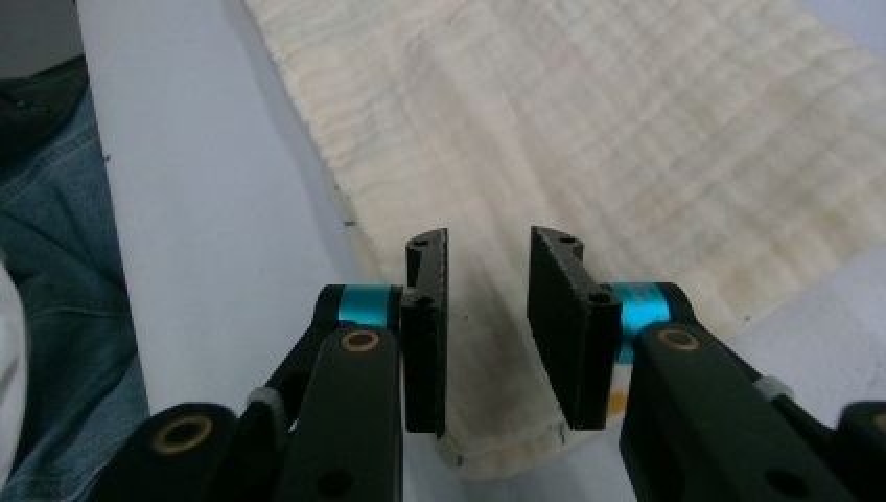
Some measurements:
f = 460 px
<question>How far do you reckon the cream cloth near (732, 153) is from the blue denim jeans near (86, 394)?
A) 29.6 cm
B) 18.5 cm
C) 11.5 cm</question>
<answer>A) 29.6 cm</answer>
